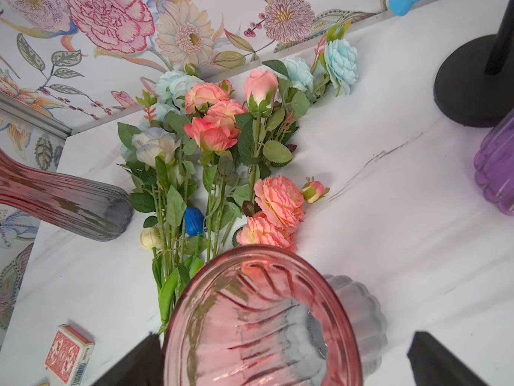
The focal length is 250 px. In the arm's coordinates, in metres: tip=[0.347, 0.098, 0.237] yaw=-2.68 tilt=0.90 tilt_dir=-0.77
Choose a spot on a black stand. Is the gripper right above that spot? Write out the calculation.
Black stand: at (479, 86)
Going straight down, the gripper lands at: (362, 327)
Offset right in the image ≈ 0.163 m
Offset up in the image ≈ 0.246 m
Image right, in the arm's axes = (cos(yaw), sin(yaw)) = (cos(-2.68), sin(-2.68)) = (-0.895, -0.445)
Image up, in the arm's axes = (-sin(yaw), cos(yaw)) = (0.445, -0.895)
Move = offset right × image right + offset up × image up = 0.163 × (-0.895, -0.445) + 0.246 × (0.445, -0.895) = (-0.036, -0.293) m
New position = tip + move = (0.347, 0.098) + (-0.036, -0.293) = (0.311, -0.195) m
Distance to move = √((-0.036)² + (-0.293)²) = 0.295 m
Lined up (within 0.02 m)? 0.295 ≥ 0.02, so no
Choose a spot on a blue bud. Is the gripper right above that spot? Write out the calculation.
Blue bud: at (194, 216)
Going straight down, the gripper lands at: (362, 327)
Offset right in the image ≈ -0.236 m
Offset up in the image ≈ 0.147 m
Image right, in the arm's axes = (cos(yaw), sin(yaw)) = (cos(-2.68), sin(-2.68)) = (-0.895, -0.445)
Image up, in the arm's axes = (-sin(yaw), cos(yaw)) = (0.445, -0.895)
Move = offset right × image right + offset up × image up = -0.236 × (-0.895, -0.445) + 0.147 × (0.445, -0.895) = (0.277, -0.027) m
New position = tip + move = (0.347, 0.098) + (0.277, -0.027) = (0.624, 0.071) m
Distance to move = √(0.277² + (-0.027)²) = 0.278 m
Lined up (within 0.02 m)? 0.278 ≥ 0.02, so no
